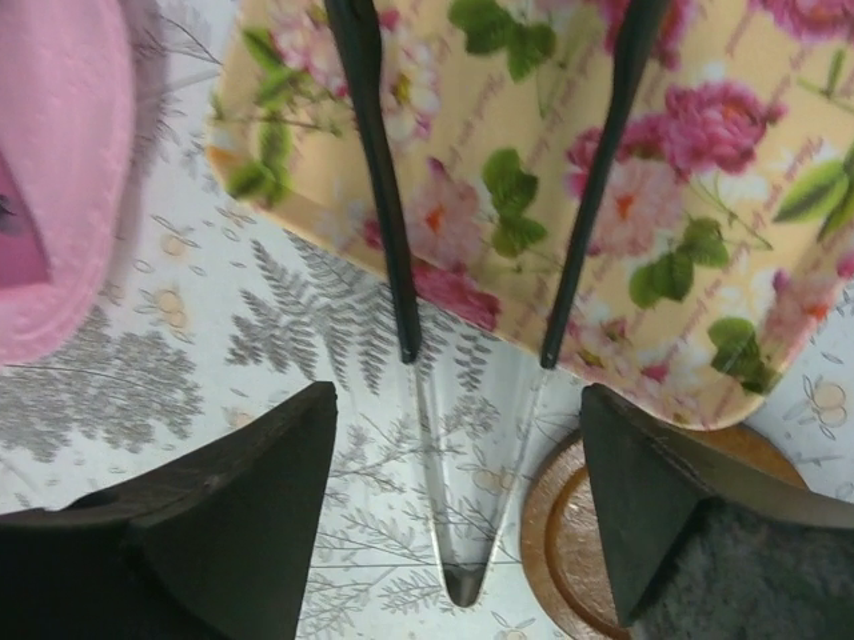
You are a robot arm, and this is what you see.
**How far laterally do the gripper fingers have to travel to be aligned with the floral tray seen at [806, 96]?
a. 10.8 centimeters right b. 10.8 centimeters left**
a.

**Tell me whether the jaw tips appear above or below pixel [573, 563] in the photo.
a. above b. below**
a.

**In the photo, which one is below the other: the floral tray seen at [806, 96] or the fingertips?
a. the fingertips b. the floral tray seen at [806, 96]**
a.

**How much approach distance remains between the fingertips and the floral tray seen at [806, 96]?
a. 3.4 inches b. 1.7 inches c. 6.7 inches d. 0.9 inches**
a.

